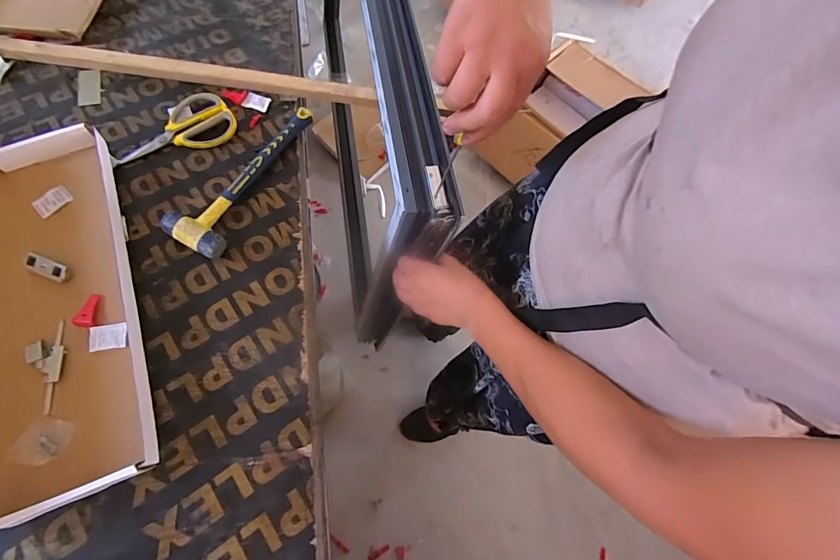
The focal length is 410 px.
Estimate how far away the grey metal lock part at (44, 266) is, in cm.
45.7
